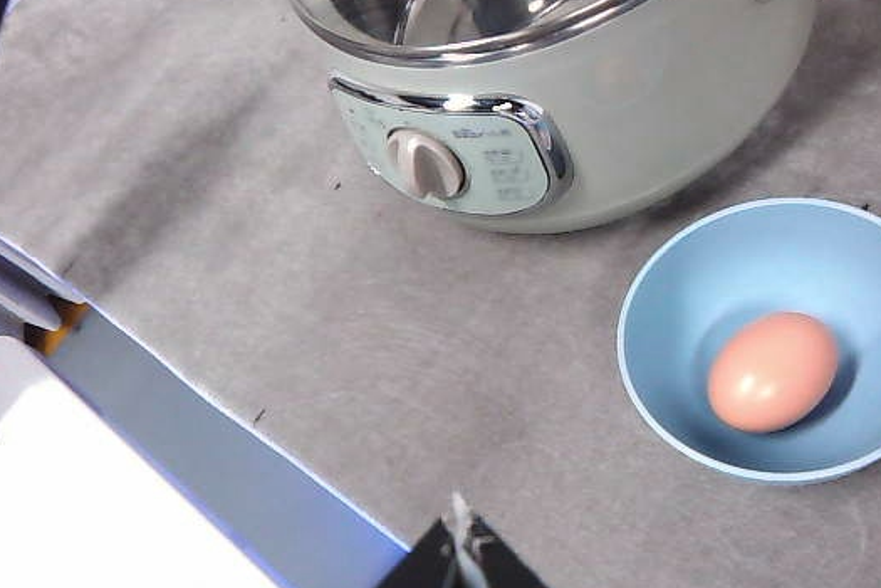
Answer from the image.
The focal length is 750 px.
### A curtain is raised over the photo from its bottom edge. Which of the egg at (x=771, y=372) or the steamer at (x=616, y=106) gets covered first?
The egg

### From the camera's view, would pushing the egg at (x=771, y=372) on its right side make it slide toward the steamer at (x=616, y=106)?
Yes

### If a plate must go to the right of both the steamer at (x=616, y=106) and the egg at (x=771, y=372) in the image, which one must it go beside, the steamer at (x=616, y=106) or the egg at (x=771, y=372)?
The egg

